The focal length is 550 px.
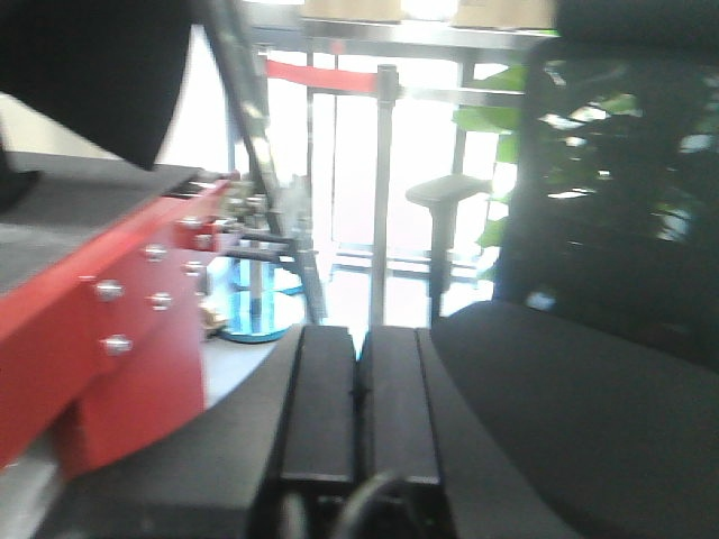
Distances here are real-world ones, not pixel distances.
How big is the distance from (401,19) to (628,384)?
952 mm

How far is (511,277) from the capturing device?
1087 mm

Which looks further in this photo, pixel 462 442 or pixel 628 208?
pixel 628 208

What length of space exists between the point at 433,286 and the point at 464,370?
197 millimetres

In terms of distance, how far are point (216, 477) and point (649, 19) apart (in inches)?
41.78

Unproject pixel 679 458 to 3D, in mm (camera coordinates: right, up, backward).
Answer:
(409, -267, -686)

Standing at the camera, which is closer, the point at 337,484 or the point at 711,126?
the point at 337,484

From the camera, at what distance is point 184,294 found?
60.2 centimetres

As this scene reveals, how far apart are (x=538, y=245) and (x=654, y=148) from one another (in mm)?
252

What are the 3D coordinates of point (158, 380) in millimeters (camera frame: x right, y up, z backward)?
(-199, -145, -587)

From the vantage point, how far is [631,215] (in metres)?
0.977

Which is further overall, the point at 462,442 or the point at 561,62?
the point at 561,62

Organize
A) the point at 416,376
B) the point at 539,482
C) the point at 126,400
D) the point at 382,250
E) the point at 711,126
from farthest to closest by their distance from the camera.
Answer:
the point at 382,250
the point at 711,126
the point at 539,482
the point at 126,400
the point at 416,376

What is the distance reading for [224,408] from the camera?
8.5 cm

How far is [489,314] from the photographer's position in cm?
101.2

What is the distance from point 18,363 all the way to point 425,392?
350 mm

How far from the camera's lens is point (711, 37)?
886 mm

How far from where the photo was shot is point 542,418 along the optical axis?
2.468 ft

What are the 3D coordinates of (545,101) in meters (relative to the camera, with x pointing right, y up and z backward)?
(0.364, 0.260, -1.023)

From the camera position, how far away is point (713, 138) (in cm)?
90.4

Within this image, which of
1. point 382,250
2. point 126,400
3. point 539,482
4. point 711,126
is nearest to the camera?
point 126,400

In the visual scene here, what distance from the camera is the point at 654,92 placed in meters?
0.940

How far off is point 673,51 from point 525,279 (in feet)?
1.513
